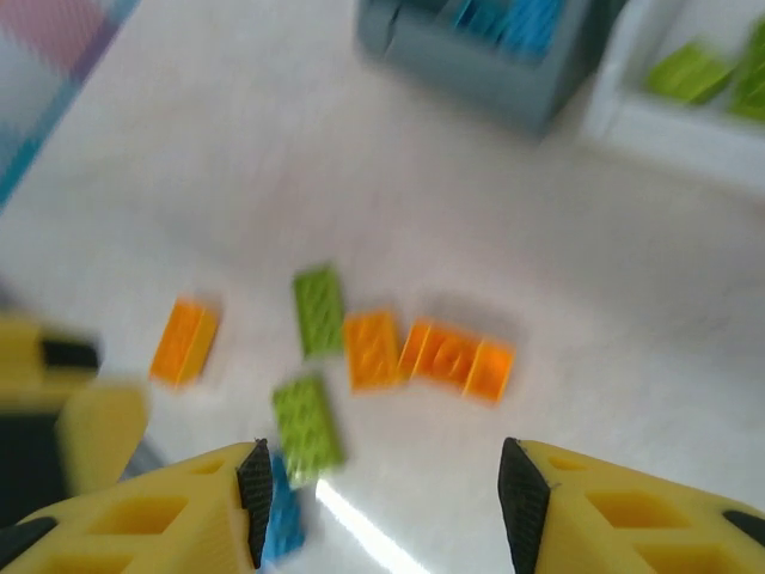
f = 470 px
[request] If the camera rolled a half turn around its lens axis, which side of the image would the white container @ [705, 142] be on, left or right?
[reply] left
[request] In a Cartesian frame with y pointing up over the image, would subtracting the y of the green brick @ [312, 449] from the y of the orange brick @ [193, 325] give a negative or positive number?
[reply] positive
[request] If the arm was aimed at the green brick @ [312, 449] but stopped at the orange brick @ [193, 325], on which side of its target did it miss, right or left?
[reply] left
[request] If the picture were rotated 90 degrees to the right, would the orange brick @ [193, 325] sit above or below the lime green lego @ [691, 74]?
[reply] above
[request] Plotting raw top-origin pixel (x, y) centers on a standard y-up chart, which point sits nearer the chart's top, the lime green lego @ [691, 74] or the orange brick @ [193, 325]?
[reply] the orange brick
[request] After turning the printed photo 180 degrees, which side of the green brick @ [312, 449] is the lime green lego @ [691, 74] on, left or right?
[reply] left
